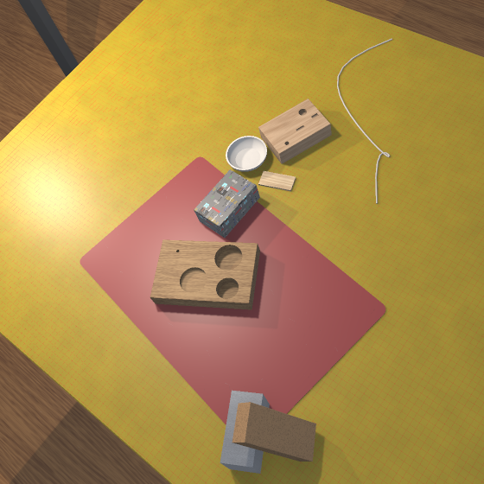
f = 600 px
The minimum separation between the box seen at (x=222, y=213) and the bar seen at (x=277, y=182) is 23 mm.
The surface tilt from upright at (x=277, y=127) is 90°.
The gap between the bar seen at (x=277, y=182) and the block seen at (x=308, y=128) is 27 mm.
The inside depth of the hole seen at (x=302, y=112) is 11 mm.
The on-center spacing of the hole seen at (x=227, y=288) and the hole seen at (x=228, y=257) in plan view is 63 mm.
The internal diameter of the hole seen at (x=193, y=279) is 53 mm.
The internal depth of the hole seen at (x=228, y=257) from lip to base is 20 mm.
